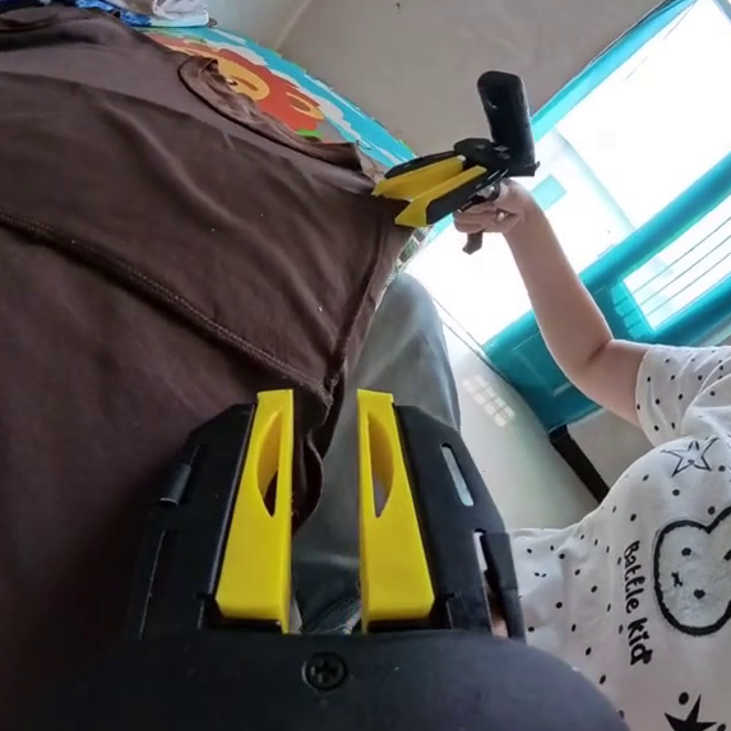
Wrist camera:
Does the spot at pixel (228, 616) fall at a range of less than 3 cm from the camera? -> nope
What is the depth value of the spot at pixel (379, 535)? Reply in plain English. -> Along the camera's viewing axis, the spot at pixel (379, 535) is 7.2 cm out.
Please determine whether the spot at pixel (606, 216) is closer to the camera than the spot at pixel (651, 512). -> nope
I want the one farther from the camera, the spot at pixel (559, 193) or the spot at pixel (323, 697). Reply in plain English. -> Between the spot at pixel (559, 193) and the spot at pixel (323, 697), the one lying at greater depth is the spot at pixel (559, 193).
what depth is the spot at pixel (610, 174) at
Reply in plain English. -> Relative to the camera, the spot at pixel (610, 174) sits at a depth of 159.8 cm.
